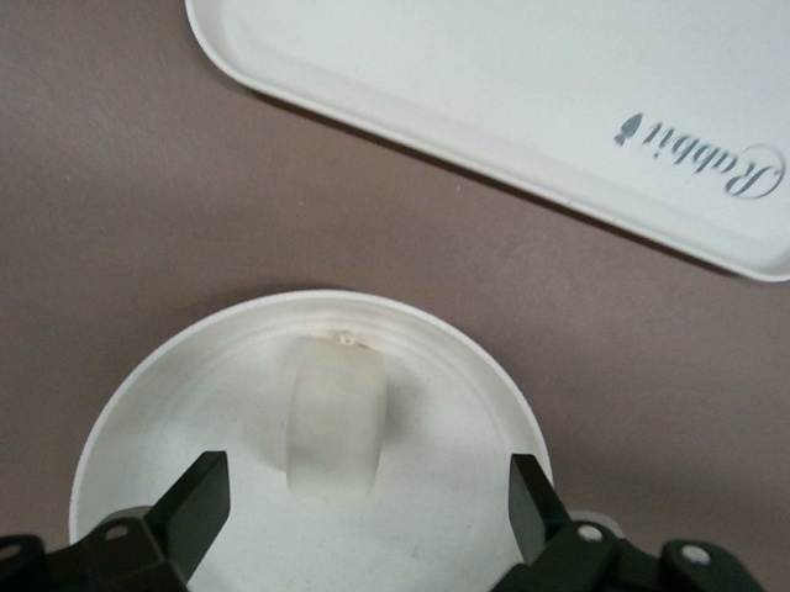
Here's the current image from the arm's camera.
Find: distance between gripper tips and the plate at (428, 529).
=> The gap is 0.078 m.
